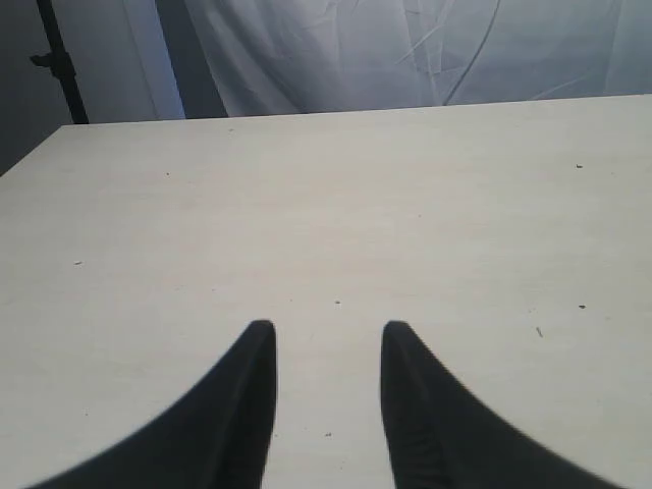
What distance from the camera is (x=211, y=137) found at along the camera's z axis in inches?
23.62

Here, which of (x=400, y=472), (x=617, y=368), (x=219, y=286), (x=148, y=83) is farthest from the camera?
(x=148, y=83)

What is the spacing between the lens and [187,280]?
15.23 inches

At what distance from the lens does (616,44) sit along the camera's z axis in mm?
724

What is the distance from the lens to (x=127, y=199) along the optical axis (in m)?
0.491

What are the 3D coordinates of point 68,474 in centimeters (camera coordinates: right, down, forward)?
(-3.1, 3.0, 6.0)

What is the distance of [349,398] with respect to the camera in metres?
0.293

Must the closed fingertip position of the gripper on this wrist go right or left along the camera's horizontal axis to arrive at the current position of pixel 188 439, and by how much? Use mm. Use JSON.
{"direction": "left", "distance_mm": 20}

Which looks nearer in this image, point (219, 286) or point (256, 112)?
point (219, 286)

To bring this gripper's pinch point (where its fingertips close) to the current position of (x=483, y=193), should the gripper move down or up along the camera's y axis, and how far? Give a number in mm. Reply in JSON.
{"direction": "up", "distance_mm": 58}

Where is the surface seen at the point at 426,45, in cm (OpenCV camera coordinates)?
(14.7, -25.4, 72.7)

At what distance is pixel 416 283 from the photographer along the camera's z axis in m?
0.368

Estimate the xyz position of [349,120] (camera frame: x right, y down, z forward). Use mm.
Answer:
(31, -124, 614)

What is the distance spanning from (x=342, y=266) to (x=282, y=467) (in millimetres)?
160

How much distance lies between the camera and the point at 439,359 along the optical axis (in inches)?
12.28

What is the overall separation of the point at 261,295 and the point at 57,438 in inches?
5.85

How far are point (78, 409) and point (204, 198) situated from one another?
0.230 m

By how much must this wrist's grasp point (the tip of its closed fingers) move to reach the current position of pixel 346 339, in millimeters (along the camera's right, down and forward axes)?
(13, 45, 209)

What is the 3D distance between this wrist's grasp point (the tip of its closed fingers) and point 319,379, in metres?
0.196

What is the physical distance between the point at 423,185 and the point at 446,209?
43 mm

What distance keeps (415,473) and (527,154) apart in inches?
19.12

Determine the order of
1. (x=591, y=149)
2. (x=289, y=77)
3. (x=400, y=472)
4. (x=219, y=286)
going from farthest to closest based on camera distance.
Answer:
(x=289, y=77), (x=591, y=149), (x=219, y=286), (x=400, y=472)

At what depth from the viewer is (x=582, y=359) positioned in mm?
305

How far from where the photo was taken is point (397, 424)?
97 mm

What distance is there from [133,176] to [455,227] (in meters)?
0.332

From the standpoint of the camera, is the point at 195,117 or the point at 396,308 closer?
the point at 396,308
